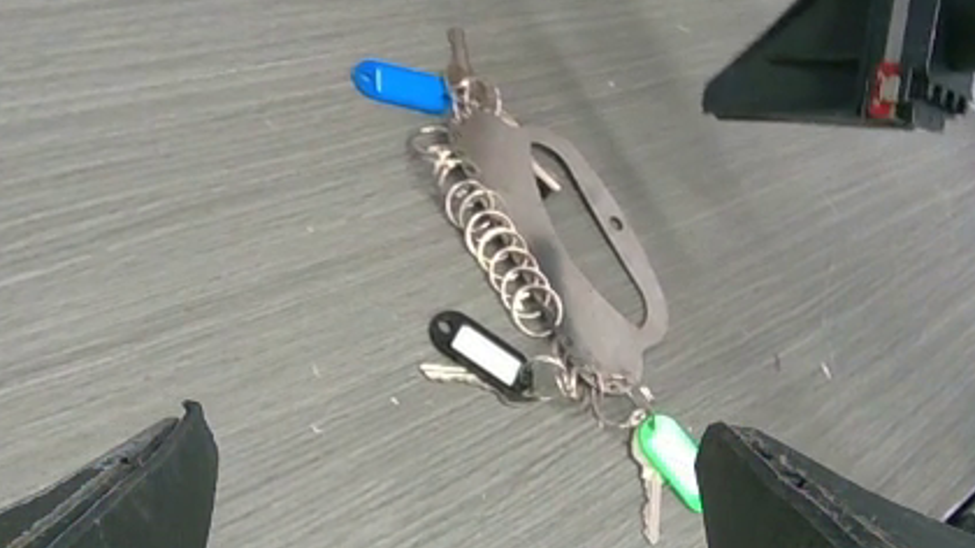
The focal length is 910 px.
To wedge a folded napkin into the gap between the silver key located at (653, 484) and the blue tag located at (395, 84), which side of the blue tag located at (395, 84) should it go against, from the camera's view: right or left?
Right
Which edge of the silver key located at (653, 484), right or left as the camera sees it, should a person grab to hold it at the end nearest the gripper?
Left
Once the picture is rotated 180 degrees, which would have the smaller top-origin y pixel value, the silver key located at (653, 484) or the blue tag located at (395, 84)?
The silver key
